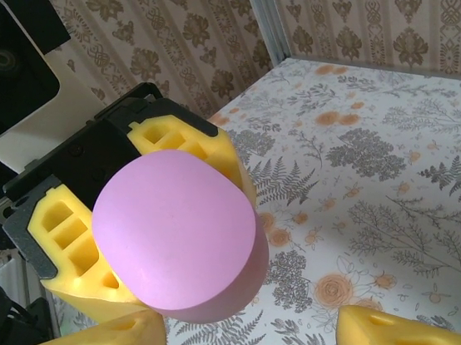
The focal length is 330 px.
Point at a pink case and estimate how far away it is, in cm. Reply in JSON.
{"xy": [180, 234], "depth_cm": 8.5}
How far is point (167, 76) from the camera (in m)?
0.73
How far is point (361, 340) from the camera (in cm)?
7.6
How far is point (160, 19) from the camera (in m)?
0.68
